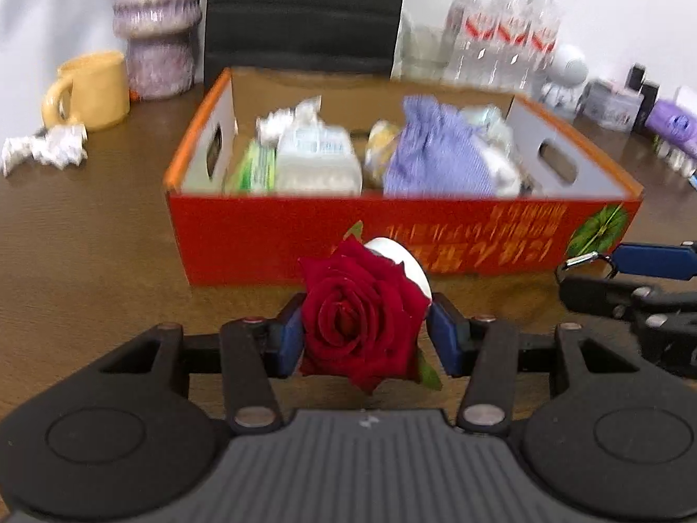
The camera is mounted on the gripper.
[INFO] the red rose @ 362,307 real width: 40 mm
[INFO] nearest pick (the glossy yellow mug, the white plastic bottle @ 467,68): the glossy yellow mug
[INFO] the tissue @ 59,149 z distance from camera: 309 mm
